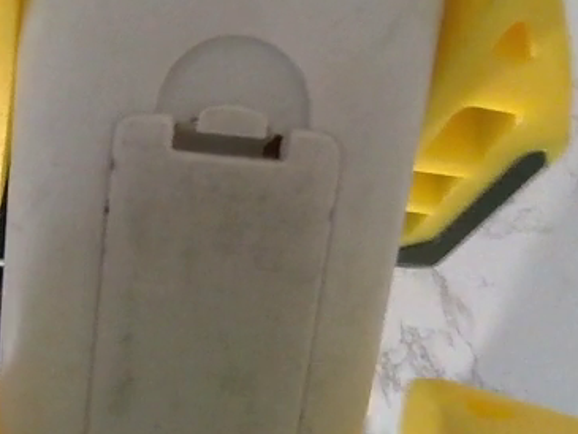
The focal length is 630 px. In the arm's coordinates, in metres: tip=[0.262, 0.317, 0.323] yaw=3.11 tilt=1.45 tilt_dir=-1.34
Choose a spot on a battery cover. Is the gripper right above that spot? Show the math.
Battery cover: pixel (214, 320)
Where the gripper would land: right of the picture
Offset right in the picture ≈ 0.027 m (measured in the arm's xy plane; from this camera angle, the point appears left of the landing spot)
Offset up in the picture ≈ -0.005 m
Picture right, in the arm's axes = (cos(yaw), sin(yaw)) = (cos(3.11), sin(3.11)) = (-1.000, 0.032)
Picture up, in the arm's axes = (-sin(yaw), cos(yaw)) = (-0.032, -1.000)
Move = offset right * picture right + offset up * picture up = 0.027 * (-1.000, 0.032) + (-0.005) * (-0.032, -1.000) = (-0.027, 0.006) m
New position = tip + move = (0.262, 0.317) + (-0.027, 0.006) = (0.235, 0.323) m
Distance to move = sqrt((-0.027)^2 + 0.006^2) = 0.028 m
Lined up (within 0.02 m)? 0.028 >= 0.02, so no
